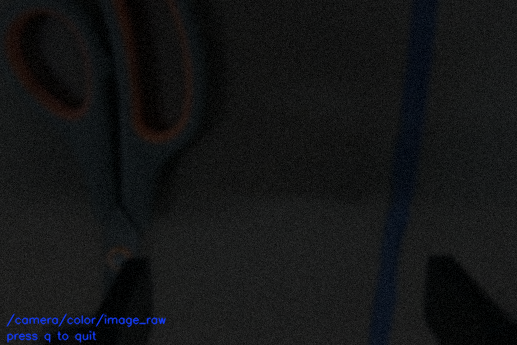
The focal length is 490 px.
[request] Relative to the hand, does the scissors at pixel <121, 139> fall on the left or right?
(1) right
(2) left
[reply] (2) left
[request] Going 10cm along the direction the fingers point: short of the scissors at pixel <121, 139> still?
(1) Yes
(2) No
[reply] (2) No
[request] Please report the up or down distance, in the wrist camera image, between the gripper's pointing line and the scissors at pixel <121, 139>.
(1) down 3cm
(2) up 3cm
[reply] (2) up 3cm
